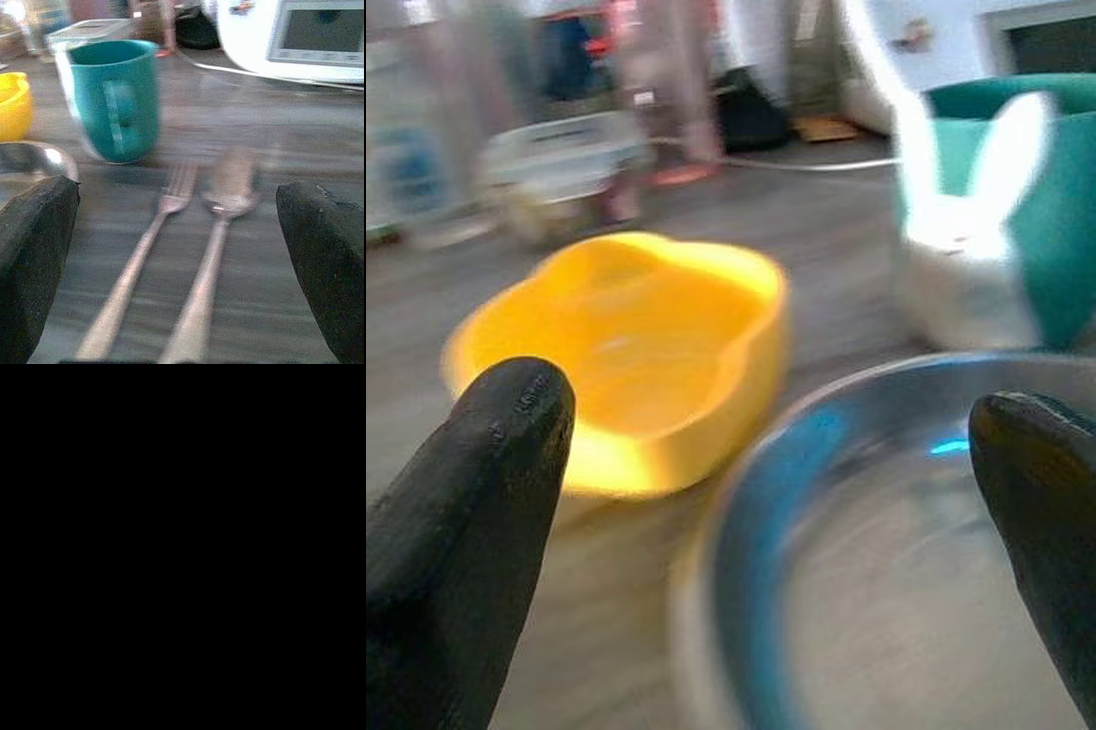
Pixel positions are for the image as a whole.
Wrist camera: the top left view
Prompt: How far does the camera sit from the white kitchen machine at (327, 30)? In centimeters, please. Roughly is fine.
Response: 36 cm

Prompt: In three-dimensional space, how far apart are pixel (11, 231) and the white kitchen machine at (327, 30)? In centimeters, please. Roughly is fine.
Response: 41 cm

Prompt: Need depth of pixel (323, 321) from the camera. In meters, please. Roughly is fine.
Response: 0.08 m

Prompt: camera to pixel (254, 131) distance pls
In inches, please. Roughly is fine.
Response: 12 in

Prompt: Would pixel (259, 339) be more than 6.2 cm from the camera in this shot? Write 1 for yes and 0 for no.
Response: 1

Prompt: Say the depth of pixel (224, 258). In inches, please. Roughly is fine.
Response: 7 in

